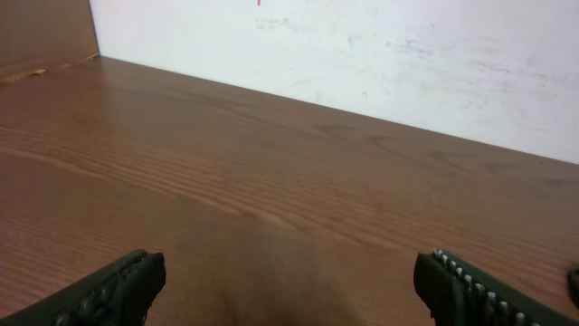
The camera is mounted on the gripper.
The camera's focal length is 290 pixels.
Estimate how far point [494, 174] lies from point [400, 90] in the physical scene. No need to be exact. 9 inches
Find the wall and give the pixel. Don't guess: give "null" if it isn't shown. [363, 54]
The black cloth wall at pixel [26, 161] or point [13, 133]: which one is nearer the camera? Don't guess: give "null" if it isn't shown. null
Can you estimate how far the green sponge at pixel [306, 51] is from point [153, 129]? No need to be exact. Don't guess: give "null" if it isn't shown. null
